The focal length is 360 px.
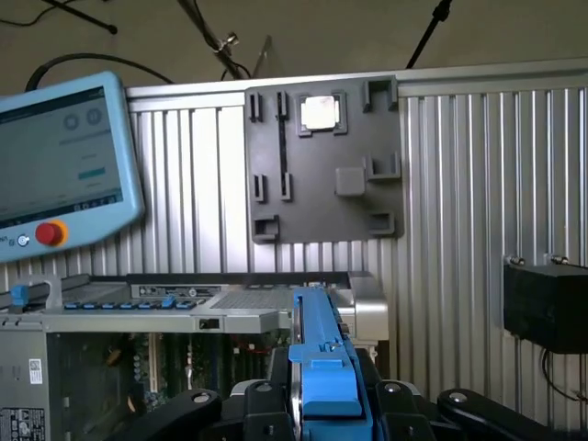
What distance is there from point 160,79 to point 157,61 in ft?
0.252

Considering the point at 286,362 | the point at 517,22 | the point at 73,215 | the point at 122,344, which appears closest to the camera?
the point at 286,362

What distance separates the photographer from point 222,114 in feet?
1.676

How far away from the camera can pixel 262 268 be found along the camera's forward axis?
1.668 feet

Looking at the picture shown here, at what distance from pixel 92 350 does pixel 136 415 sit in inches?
4.41

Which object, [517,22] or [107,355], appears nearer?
[107,355]

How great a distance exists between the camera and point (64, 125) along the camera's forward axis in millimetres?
499

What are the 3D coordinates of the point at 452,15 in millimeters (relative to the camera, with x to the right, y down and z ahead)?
(572, -754, 1285)

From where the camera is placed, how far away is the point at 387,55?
1.305m

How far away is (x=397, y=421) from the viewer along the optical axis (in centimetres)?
8.3

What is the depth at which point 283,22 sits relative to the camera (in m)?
1.334

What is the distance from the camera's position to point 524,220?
47.3 centimetres

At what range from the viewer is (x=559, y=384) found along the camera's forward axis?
471 millimetres

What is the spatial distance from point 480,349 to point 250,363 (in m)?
0.313

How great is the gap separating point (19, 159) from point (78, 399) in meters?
0.341

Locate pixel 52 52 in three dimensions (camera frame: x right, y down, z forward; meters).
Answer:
(-0.954, -0.682, 1.417)

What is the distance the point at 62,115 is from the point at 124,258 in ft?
0.715

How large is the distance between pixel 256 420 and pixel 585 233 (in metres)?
0.548

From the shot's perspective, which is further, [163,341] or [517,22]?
[517,22]

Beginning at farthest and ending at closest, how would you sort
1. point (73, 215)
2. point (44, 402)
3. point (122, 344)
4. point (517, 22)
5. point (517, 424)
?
point (517, 22) > point (73, 215) > point (122, 344) > point (44, 402) > point (517, 424)

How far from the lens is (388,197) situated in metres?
0.485

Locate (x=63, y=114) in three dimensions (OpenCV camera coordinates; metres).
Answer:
(-0.320, -0.154, 0.499)

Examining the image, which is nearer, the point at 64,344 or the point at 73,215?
the point at 64,344
